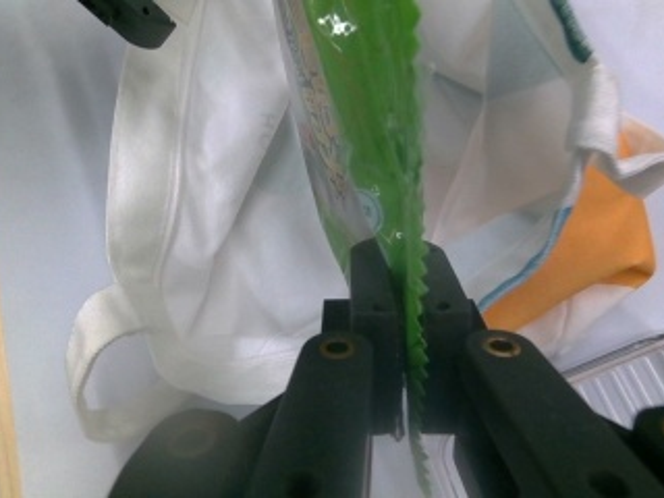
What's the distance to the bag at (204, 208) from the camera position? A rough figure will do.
around 23 centimeters

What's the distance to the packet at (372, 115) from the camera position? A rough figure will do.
around 8 centimeters

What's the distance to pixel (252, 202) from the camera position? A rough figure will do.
around 28 centimeters

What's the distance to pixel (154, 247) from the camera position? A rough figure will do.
around 21 centimeters

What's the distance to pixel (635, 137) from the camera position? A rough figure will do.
around 24 centimeters

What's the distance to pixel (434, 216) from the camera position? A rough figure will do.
around 26 centimeters

